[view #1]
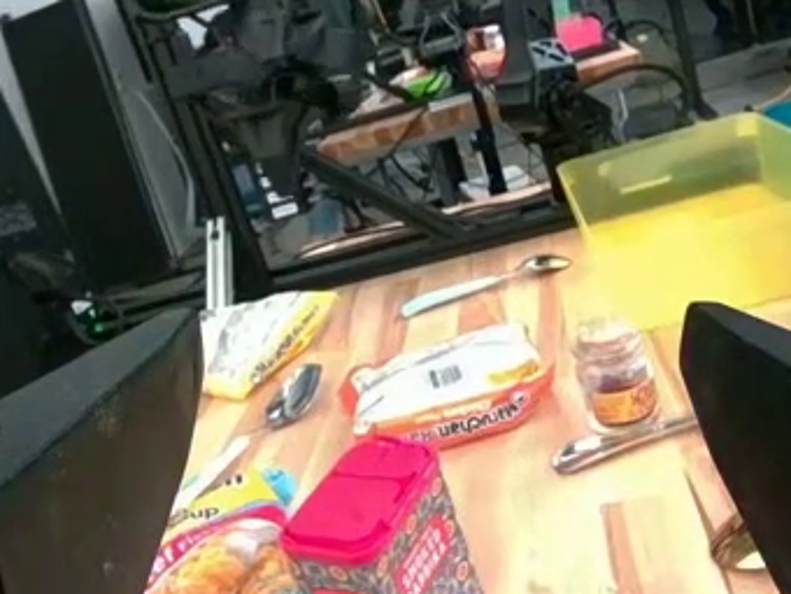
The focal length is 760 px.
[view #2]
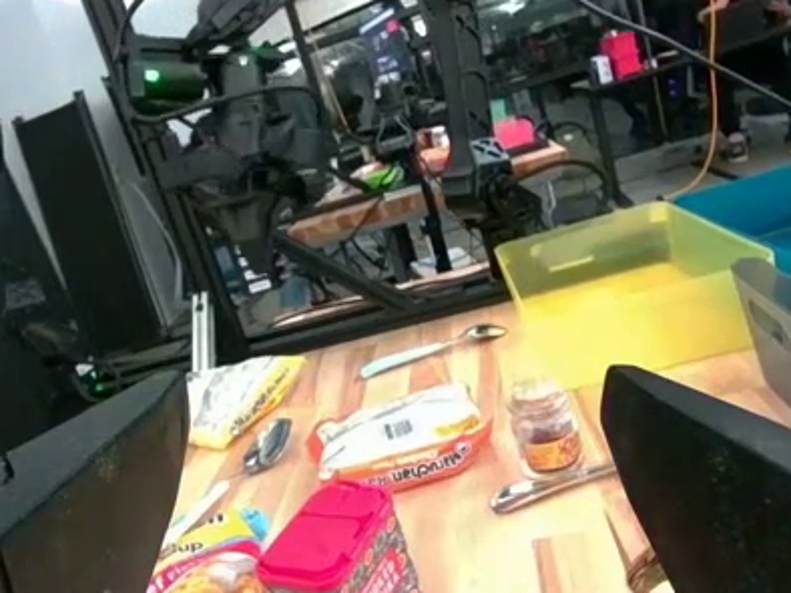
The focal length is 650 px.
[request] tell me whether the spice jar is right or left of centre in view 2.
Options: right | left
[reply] right
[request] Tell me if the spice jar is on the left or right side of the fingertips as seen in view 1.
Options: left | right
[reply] right
